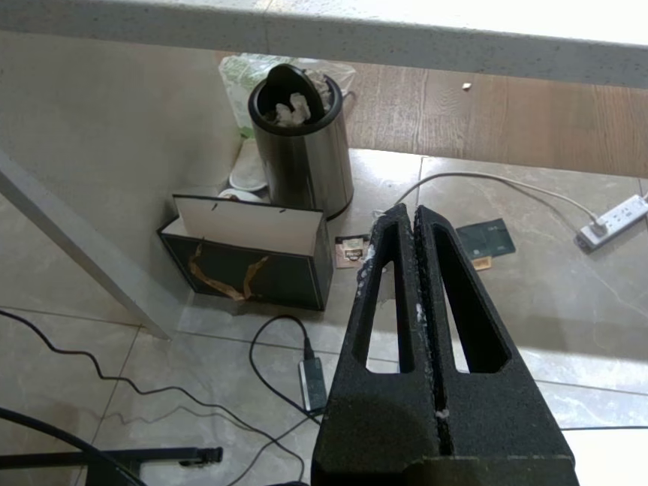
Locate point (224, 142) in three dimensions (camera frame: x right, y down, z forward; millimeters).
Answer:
(-249, -257, 1274)

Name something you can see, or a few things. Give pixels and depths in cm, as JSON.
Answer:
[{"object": "bin", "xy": [300, 143], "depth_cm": 104.9}]

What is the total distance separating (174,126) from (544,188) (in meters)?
0.94

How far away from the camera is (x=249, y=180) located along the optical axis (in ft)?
4.29

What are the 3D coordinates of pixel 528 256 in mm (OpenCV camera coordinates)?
(505, 32, 1176)

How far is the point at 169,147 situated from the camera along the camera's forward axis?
3.305ft

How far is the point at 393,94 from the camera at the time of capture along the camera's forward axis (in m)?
1.67

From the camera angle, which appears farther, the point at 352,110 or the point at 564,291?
the point at 352,110

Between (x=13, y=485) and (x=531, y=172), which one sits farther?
(x=531, y=172)

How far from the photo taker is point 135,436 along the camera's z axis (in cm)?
102.4

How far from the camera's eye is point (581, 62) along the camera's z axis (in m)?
0.34

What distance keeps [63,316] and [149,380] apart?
277mm

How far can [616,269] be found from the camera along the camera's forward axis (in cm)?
114.0

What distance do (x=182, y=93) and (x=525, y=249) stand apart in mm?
867

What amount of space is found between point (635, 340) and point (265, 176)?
0.97 meters

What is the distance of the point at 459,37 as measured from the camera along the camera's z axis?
0.35m

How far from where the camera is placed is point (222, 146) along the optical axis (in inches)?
49.92

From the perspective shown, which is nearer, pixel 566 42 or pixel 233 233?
pixel 566 42
